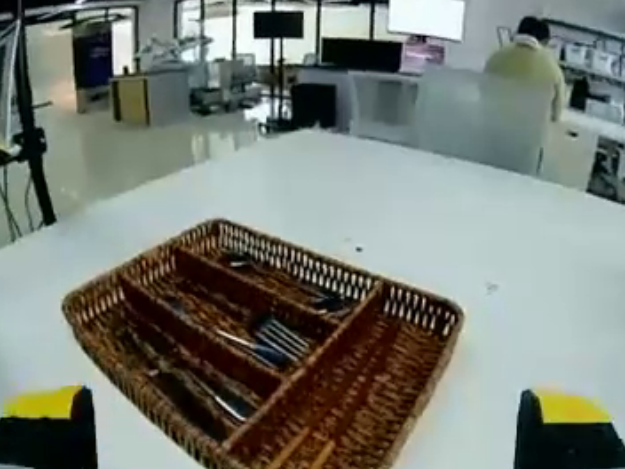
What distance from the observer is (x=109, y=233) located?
22.70 inches

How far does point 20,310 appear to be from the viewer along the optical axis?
386mm

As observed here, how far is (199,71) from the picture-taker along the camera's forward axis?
5.368 meters

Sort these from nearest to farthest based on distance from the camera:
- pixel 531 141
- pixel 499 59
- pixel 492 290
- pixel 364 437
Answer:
pixel 364 437
pixel 492 290
pixel 531 141
pixel 499 59

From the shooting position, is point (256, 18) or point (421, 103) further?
point (256, 18)

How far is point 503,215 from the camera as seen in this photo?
0.682m

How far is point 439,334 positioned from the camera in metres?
0.381

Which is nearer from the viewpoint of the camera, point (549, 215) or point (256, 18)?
point (549, 215)

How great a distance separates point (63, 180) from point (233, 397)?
12.328 ft

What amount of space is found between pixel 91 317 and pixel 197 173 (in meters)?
0.508

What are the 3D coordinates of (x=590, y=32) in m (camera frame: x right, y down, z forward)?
(3.302, -2.342, 3.018)

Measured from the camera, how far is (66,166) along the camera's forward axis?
3.454 m

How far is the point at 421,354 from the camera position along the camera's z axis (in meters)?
0.361

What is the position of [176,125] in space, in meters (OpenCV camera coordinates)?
(-1.913, -1.544, 4.897)

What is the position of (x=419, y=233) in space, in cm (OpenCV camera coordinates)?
(17.9, -0.1, 60.9)

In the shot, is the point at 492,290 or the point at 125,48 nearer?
the point at 492,290

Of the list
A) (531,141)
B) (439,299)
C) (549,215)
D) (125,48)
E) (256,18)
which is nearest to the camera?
(439,299)

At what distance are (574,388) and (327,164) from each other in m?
0.728

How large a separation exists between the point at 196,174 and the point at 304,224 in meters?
0.339

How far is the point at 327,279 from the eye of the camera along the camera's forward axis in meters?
0.444

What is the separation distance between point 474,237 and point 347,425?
43.5 centimetres

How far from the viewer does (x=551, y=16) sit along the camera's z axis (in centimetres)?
324.9

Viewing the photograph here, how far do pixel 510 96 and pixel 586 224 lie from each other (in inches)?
21.33
